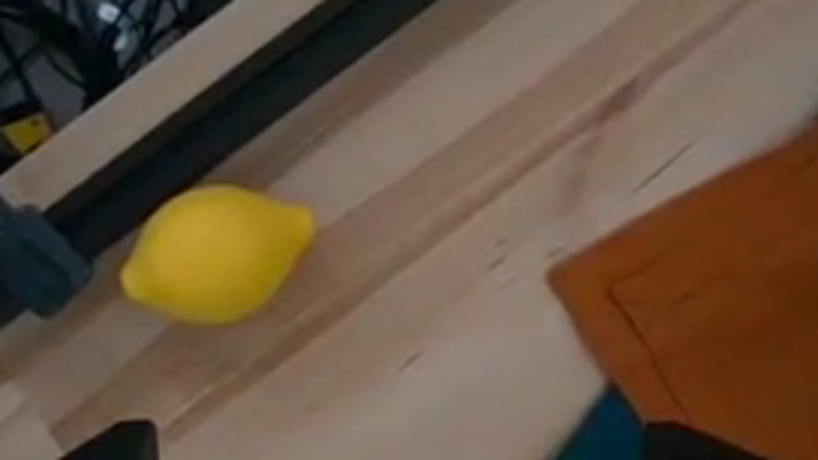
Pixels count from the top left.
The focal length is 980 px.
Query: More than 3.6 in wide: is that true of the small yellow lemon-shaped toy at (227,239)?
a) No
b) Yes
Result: a
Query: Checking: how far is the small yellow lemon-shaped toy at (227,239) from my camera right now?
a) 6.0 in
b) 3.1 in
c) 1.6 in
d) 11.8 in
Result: d
